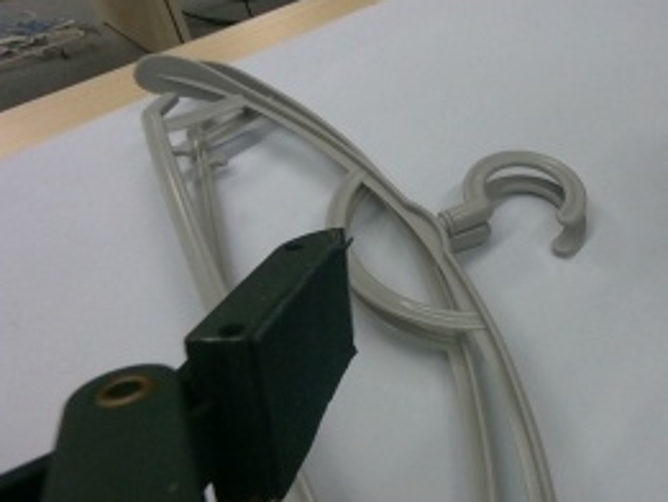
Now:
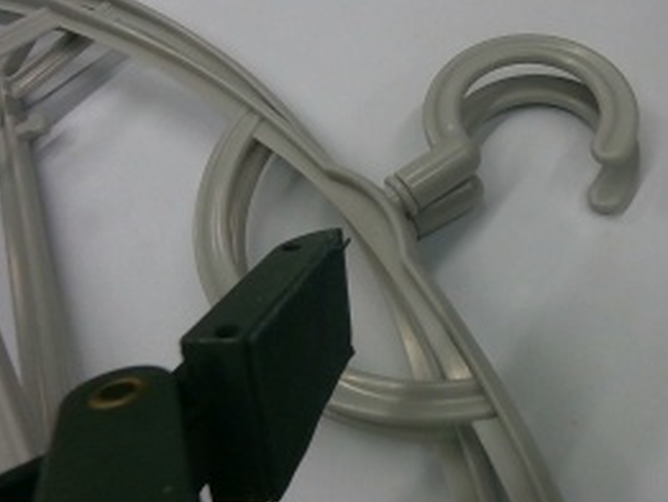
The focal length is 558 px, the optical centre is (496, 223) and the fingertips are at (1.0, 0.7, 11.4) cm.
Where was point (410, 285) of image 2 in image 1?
[448, 266]
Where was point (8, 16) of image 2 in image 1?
[215, 96]
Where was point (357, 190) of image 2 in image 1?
[421, 216]
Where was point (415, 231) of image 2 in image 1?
[452, 245]
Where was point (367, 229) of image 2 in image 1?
[425, 235]
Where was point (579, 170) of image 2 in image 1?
[549, 230]
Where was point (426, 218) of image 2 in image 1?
[457, 241]
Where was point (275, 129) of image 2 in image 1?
[375, 178]
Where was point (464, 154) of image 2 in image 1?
[485, 206]
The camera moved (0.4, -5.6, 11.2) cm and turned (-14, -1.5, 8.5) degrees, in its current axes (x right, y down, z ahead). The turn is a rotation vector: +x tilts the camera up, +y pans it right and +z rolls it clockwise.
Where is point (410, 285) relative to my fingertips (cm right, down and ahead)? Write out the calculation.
Match in image 1: (448, 266)
Lens distortion: small
With the camera's turn undone = (448, 266) rotated by (14, 1.5, -8.5) degrees = (459, 135)
Parallax in y = 135 - 285 = -150 px
Pixels from centre = 135 - 223 = -88 px
Depth = (focal length * move down - pixels from centre * move ahead) / parallax = (558 * (-5.6) - (-88) * 11.2) / (-150) = (-3124.8 - (-985.6)) / (-150) = -2139.2 / (-150) = 14.3 cm
Right of the camera = (x - centre x) * depth / focal length = (410 - 496) * 14.3 / 558 = -2.2 cm
Down from the camera = (y - centre y) * depth / focal length = (285 - 223) * 14.3 / 558 = 1.6 cm
From the fingertips = (right, down, depth) - fingertips = (-2.2, 1.6, 14.3) - (1.0, 0.7, 11.4) = (-3.2, 0.9, 2.9) cm
Would the fingertips close on that exact spot? no
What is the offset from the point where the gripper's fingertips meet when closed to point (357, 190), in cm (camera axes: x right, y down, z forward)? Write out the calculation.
Match in image 1: (421, 216)
Lens distortion: small
With the camera's turn undone = (421, 216) rotated by (14, 1.5, -8.5) degrees = (423, 88)
Parallax in y = 88 - 190 = -102 px
Pixels from centre = 88 - 223 = -135 px
Depth = (focal length * move down - pixels from centre * move ahead) / parallax = (558 * (-5.6) - (-135) * 11.2) / (-102) = (-3124.8 - (-1512)) / (-102) = -1612.8 / (-102) = 15.8 cm
Right of the camera = (x - centre x) * depth / focal length = (357 - 496) * 15.8 / 558 = -3.9 cm
Down from the camera = (y - centre y) * depth / focal length = (190 - 223) * 15.8 / 558 = -0.9 cm
From the fingertips = (right, down, depth) - fingertips = (-3.9, -0.9, 15.8) - (1.0, 0.7, 11.4) = (-4.9, -1.6, 4.4) cm
Would the fingertips close on that exact spot? no
